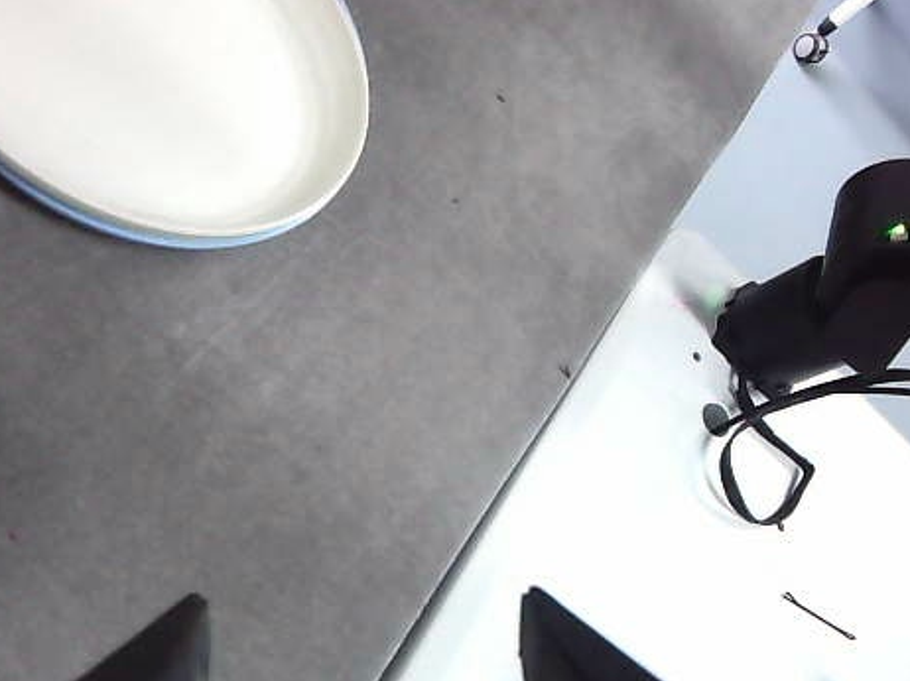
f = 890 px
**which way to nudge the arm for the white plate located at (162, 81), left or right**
Pretty sure it's left.

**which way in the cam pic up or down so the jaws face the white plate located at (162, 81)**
Needs to go up.

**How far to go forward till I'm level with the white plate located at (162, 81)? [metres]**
The white plate located at (162, 81) is 0.322 metres ahead.

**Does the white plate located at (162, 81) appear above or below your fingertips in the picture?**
In the picture, the white plate located at (162, 81) is above the fingertips.

